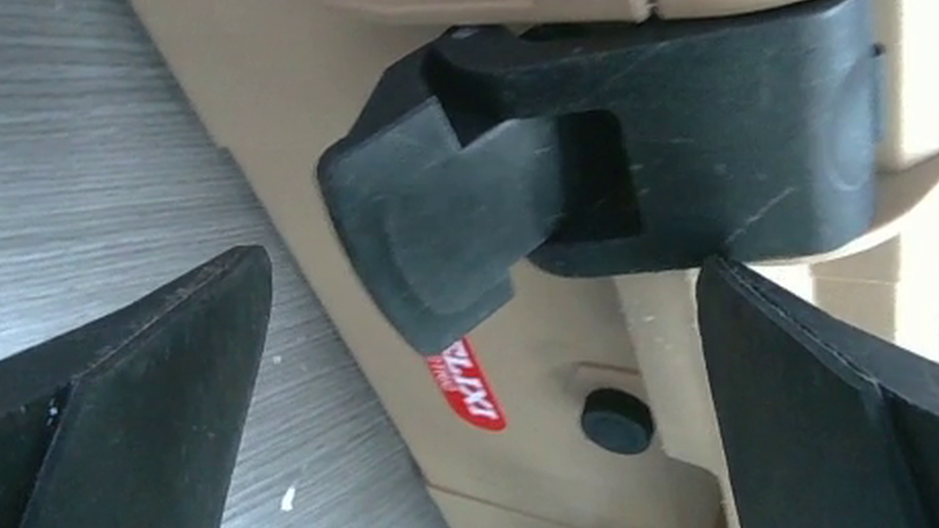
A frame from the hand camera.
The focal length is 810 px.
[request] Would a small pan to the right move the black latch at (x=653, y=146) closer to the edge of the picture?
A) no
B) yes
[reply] A) no
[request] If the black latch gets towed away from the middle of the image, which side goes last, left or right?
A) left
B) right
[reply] A) left
